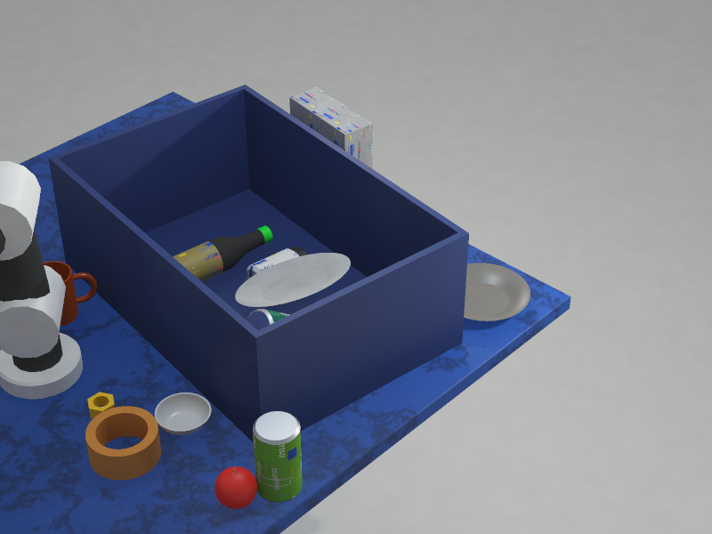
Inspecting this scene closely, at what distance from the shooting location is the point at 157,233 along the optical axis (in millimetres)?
2378

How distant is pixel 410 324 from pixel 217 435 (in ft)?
1.119

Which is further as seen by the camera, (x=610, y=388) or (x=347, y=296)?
(x=610, y=388)

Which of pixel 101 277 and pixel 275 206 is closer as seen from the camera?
pixel 101 277

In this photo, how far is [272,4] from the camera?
5.079 m

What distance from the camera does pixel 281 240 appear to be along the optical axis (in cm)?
236.1

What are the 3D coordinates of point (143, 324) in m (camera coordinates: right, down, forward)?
(-0.345, 0.093, 2.123)

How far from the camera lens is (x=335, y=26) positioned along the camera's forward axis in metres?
4.932

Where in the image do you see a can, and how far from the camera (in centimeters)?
(278, 456), 179.6 centimeters

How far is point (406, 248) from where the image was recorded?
7.021 feet

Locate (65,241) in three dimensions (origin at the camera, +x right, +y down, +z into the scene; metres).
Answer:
(-0.505, -0.044, 2.269)

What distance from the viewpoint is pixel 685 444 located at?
314.9 centimetres

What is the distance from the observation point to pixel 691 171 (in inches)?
162.35

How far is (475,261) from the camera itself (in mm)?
2316

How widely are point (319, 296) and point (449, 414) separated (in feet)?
3.582

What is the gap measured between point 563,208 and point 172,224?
1.834 metres

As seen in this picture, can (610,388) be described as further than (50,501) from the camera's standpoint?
Yes

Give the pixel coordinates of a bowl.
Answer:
[182,413]

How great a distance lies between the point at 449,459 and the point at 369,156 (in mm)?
1025
